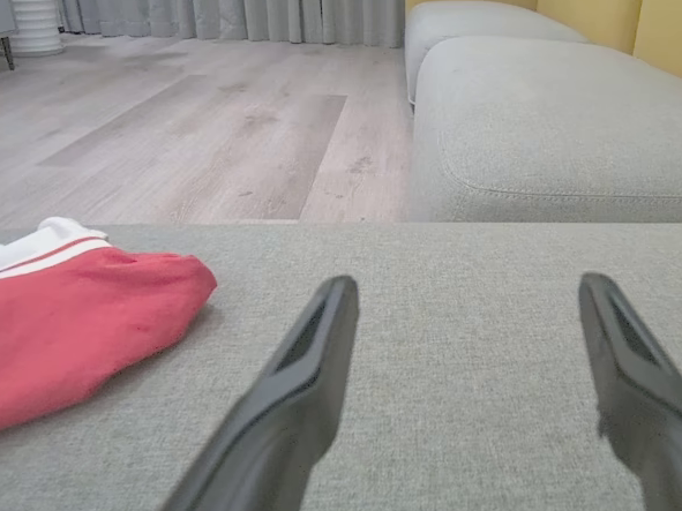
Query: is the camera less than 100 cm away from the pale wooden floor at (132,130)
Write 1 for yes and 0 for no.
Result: 0
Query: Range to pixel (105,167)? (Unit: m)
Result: Somewhere near 1.637 m.
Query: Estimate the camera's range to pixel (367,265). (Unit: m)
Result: Close to 0.353 m.
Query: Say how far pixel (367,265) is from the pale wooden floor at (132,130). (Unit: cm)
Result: Just about 176.1 cm.
